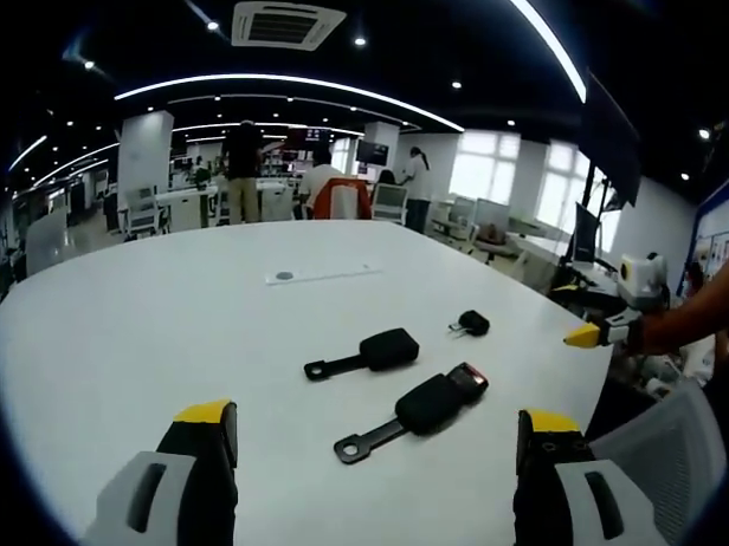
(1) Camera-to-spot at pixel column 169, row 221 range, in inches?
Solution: 90.5 inches.
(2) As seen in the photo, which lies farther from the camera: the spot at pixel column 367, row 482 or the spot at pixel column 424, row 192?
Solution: The spot at pixel column 424, row 192.
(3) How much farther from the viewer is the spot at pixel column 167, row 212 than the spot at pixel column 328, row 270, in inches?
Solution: 63.6 inches.
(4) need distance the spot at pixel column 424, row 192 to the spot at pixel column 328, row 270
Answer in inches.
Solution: 161.9 inches.
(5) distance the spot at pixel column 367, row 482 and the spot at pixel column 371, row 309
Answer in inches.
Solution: 12.9 inches.
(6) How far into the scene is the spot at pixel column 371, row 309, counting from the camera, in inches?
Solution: 18.7 inches.
